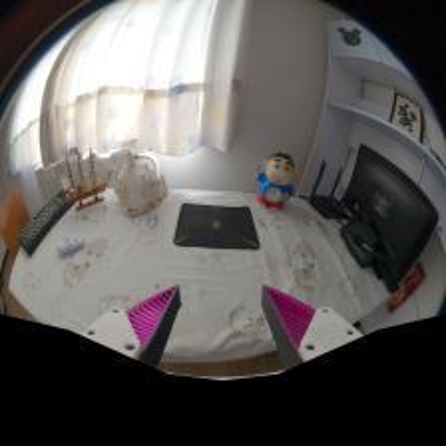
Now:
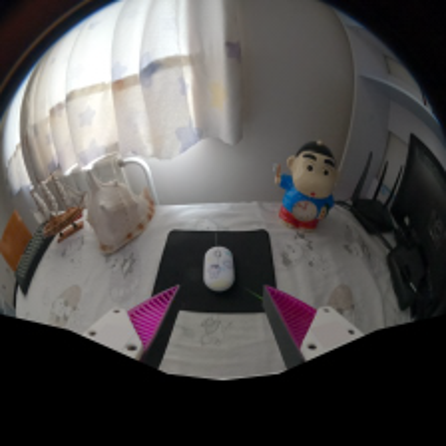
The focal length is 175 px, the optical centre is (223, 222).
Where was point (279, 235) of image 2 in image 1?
[257, 210]
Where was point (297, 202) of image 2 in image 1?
[268, 188]
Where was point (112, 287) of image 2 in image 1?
[140, 236]
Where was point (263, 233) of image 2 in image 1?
[246, 209]
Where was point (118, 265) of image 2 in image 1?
[143, 223]
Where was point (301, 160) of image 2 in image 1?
[272, 162]
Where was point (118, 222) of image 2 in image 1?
[148, 191]
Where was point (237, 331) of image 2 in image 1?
[236, 259]
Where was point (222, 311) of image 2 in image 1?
[224, 247]
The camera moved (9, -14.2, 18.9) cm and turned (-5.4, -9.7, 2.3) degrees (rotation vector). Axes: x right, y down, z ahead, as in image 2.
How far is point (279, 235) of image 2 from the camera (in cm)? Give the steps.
In image 1: (257, 210)
Lens distortion: small
Without the rotation = (257, 210) rotated by (5.4, 9.7, -2.3) degrees = (289, 190)
Disparity in y = 190 - 235 = -45 px
Pixels from centre = 190 - 222 = -32 px
Depth = (focal length * move down - pixels from centre * move ahead) / disparity = (175 * (-14.2) - (-32) * 18.9) / (-45) = (-2485 - (-604.8)) / (-45) = -1880.2 / (-45) = 41.8 cm
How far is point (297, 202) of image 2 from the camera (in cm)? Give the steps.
In image 1: (268, 188)
Lens distortion: too large to triangulate
Depth ~ 38.7 cm
